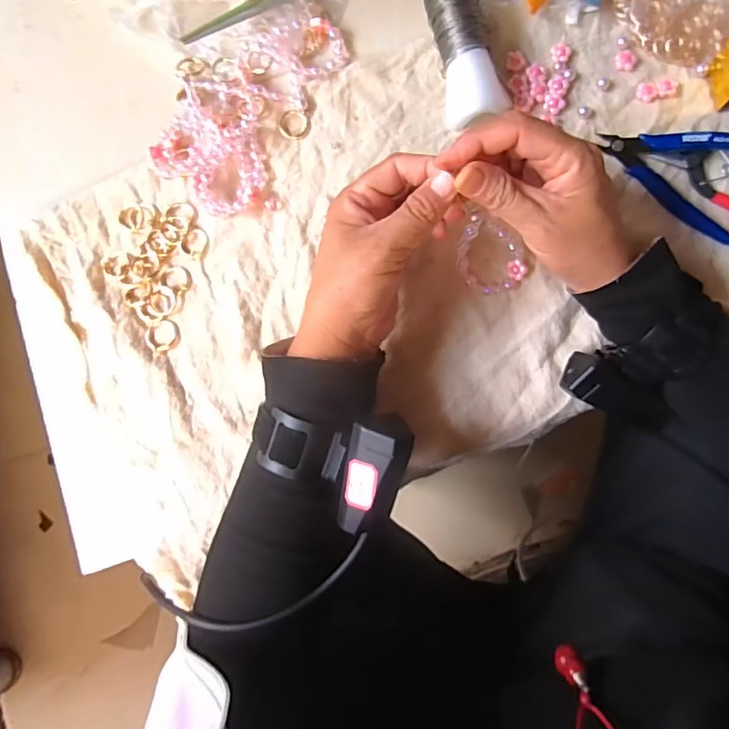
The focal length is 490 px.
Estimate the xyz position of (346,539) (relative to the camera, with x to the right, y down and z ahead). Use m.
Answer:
(-0.008, 0.105, 0.327)

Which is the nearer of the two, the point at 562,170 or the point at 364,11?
the point at 562,170

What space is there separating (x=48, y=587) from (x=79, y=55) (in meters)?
0.94

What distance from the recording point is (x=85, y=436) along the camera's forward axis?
40.5 cm

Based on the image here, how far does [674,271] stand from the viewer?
0.27 meters

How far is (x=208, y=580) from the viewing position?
0.35 meters

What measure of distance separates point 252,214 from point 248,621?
27.3 cm

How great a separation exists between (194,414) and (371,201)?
8.22 inches

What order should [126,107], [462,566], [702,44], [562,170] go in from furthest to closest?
[462,566]
[126,107]
[702,44]
[562,170]

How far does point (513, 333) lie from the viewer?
13.83 inches

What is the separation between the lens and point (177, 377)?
39.3cm

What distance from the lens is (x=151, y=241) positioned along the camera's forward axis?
395 mm

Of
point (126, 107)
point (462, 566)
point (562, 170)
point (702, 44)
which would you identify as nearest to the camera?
point (562, 170)

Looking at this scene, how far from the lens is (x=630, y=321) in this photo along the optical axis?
11.30 inches

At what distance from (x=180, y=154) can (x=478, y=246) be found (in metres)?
0.24

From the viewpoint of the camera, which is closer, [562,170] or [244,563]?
[562,170]

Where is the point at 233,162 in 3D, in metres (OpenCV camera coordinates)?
(-0.099, -0.158, 0.382)

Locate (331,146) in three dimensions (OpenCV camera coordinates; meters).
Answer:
(-0.024, -0.170, 0.371)

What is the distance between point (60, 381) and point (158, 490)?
0.11 m

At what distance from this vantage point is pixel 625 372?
30.6 cm

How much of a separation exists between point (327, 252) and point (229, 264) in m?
0.12

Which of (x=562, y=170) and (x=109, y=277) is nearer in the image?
(x=562, y=170)

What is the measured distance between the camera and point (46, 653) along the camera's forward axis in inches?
40.35
